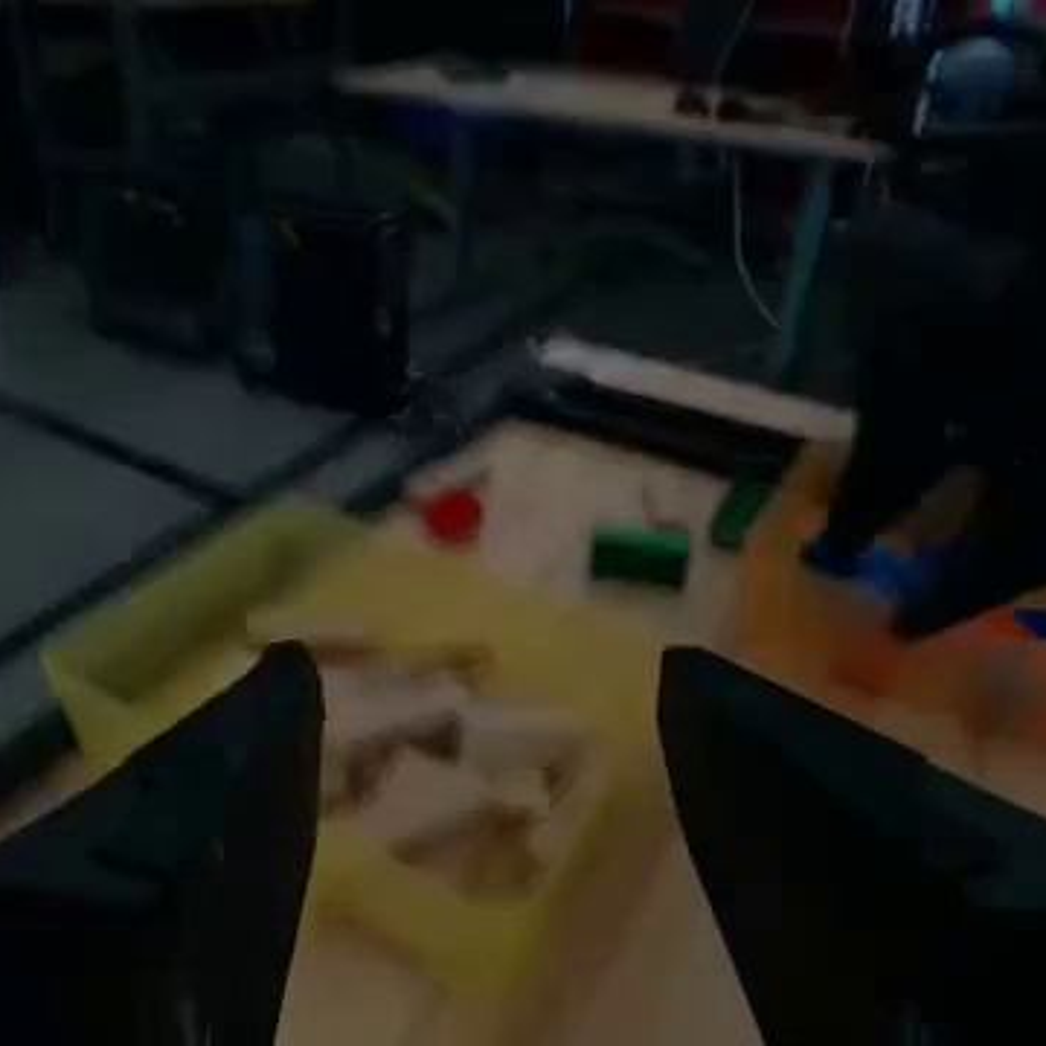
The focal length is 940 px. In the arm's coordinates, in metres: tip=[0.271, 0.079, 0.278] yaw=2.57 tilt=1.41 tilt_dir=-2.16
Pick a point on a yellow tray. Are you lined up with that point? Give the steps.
Yellow tray: pixel (164, 646)
Where the gripper would land, going straight down: below the image
Error right in the image ≈ -0.130 m
Error up in the image ≈ 0.330 m
Image right, in the arm's axes = (cos(yaw), sin(yaw)) = (cos(2.57), sin(2.57)) = (-0.841, 0.541)
Image up, in the arm's axes = (-sin(yaw), cos(yaw)) = (-0.541, -0.841)
Move = error right · image right + error up · image up = -0.130 · (-0.841, 0.541) + 0.330 · (-0.541, -0.841) = (-0.069, -0.348) m
Target = tip + move = (0.271, 0.079) + (-0.069, -0.348) = (0.202, -0.269) m
Distance to move = √((-0.069)² + (-0.348)²) = 0.355 m
Lined up (within 0.02 m)? 0.355 ≥ 0.02, so no
